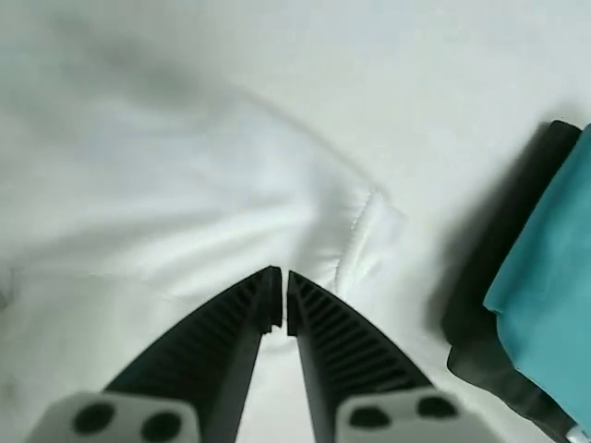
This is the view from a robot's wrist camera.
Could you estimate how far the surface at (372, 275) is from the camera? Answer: It's 0.235 m away.
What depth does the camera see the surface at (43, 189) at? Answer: The camera is 0.212 m from the surface at (43, 189).
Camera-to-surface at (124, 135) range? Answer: The depth is 0.213 m.
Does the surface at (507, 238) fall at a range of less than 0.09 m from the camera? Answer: no
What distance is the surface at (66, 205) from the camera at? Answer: Estimated at 0.214 m.
